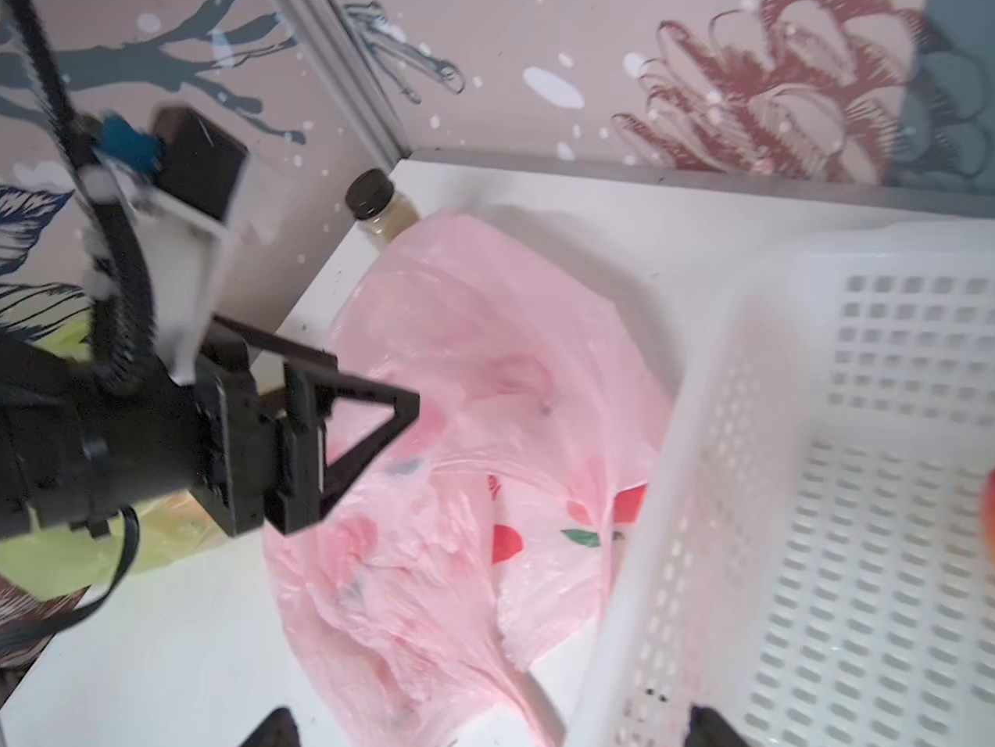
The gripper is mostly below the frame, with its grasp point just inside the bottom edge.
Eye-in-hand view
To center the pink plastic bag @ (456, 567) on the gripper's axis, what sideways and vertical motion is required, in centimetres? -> Left by 2.4 centimeters, then down by 15.6 centimeters.
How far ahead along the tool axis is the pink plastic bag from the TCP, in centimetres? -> 22.9 centimeters.
